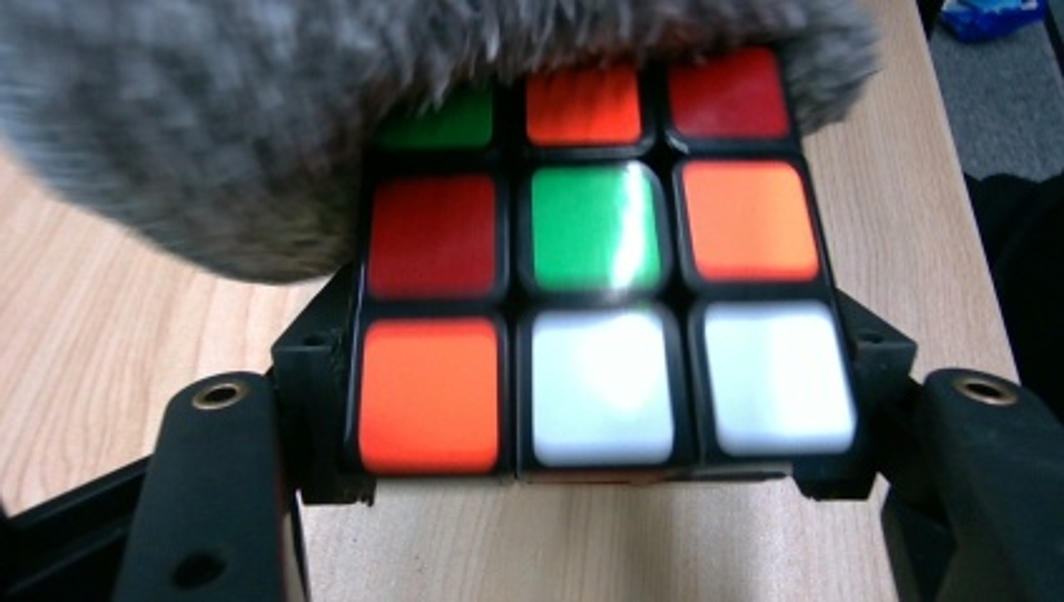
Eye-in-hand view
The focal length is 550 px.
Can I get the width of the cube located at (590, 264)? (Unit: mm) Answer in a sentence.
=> The cube located at (590, 264) measures 17 mm across.
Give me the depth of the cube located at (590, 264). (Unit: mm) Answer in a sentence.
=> The cube located at (590, 264) has a depth from the camera of 72 mm.
